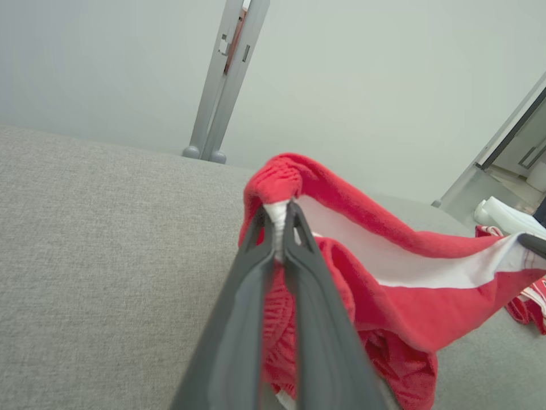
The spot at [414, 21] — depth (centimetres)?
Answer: 64.4 cm
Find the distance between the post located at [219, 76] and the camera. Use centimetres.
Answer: 59.9 cm
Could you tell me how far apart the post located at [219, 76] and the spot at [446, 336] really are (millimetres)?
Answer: 603 mm
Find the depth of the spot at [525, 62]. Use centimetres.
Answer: 81.5 cm
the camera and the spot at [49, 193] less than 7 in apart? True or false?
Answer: false
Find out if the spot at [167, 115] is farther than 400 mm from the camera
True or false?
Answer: true
